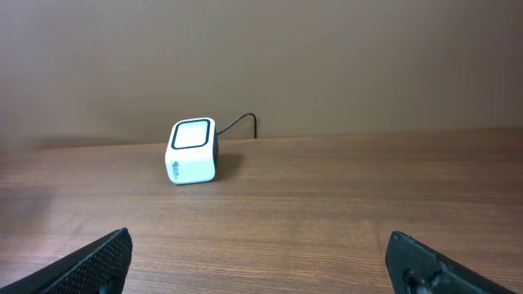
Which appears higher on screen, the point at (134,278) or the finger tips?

the finger tips

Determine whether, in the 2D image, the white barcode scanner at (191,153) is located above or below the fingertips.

above

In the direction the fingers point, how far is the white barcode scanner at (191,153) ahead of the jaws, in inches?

14.1

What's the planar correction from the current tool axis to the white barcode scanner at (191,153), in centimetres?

left by 12.4, then down by 14.0

